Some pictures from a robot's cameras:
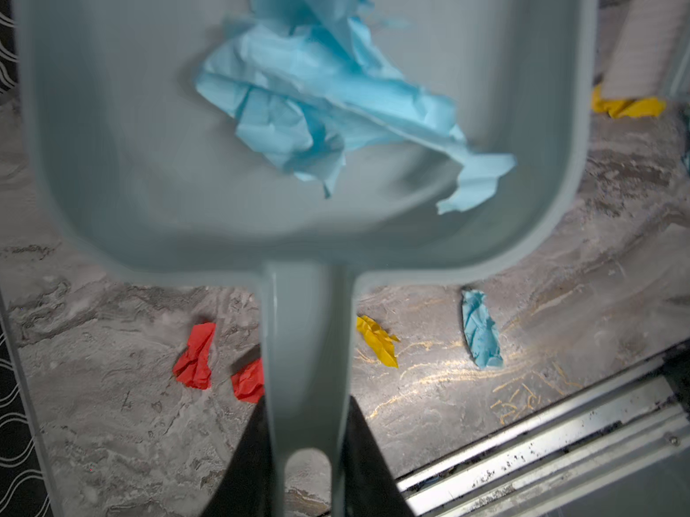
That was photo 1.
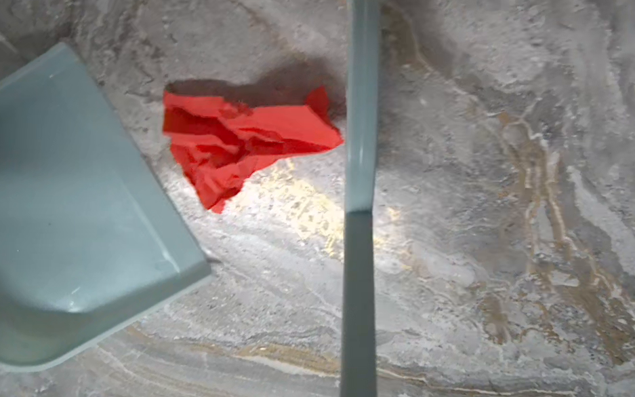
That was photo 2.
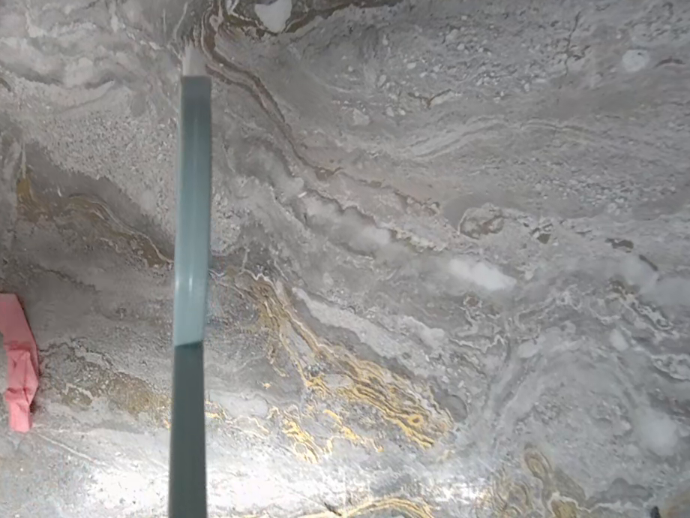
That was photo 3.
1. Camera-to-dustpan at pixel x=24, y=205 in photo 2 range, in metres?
0.253
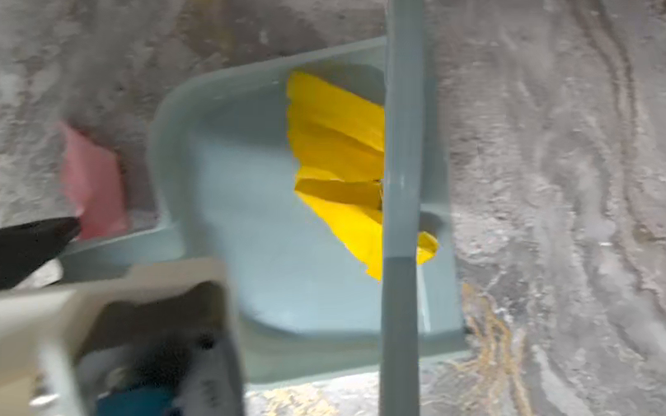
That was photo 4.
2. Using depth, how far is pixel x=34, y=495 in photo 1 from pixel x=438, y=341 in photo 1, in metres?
0.609
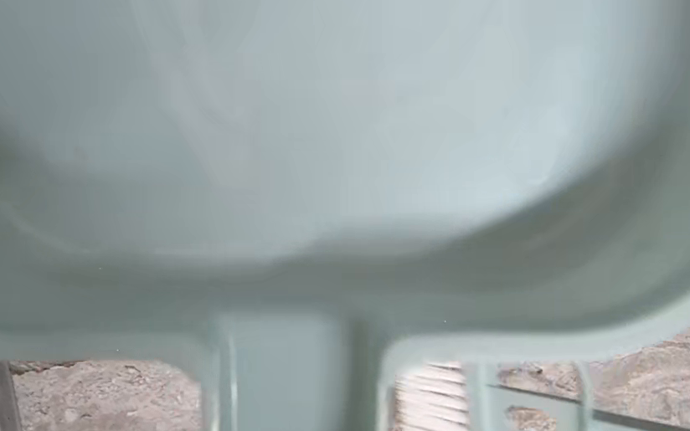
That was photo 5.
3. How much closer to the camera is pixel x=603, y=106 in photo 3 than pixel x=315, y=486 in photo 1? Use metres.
0.071
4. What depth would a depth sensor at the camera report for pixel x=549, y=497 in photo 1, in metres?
0.376
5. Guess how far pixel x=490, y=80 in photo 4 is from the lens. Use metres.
0.221
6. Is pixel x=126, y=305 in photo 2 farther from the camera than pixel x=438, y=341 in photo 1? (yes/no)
no
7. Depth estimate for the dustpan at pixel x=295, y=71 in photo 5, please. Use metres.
0.076
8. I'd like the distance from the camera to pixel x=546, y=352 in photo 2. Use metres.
0.248
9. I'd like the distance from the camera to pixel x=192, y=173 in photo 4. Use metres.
0.250
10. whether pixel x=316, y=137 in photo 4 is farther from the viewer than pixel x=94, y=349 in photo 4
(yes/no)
yes
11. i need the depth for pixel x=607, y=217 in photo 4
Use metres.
0.222
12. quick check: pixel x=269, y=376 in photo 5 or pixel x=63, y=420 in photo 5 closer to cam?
pixel x=269, y=376 in photo 5
